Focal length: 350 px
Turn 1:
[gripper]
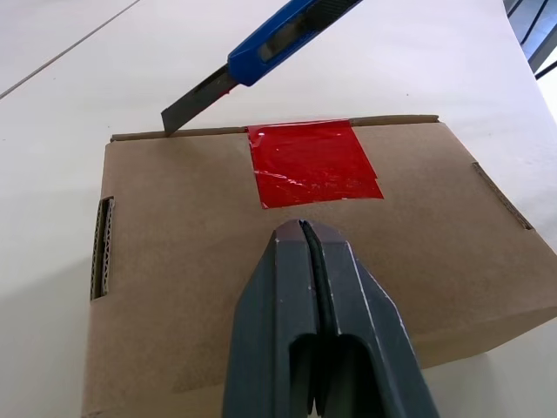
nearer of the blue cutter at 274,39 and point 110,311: point 110,311
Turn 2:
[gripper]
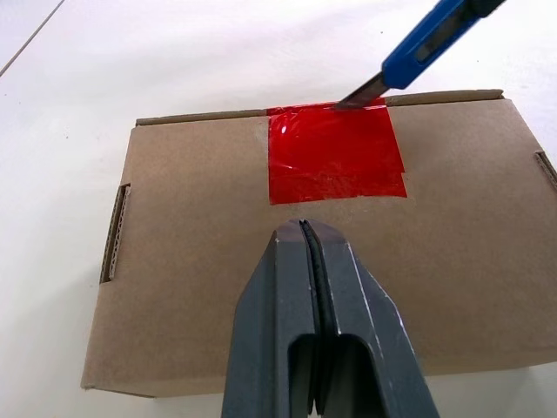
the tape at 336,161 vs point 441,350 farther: tape at 336,161
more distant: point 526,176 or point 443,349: point 526,176
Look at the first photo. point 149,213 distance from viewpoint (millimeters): 112
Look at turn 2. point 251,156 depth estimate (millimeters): 131
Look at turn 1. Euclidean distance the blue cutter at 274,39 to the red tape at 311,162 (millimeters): 46
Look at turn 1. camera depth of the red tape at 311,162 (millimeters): 131
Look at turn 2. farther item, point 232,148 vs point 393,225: point 232,148
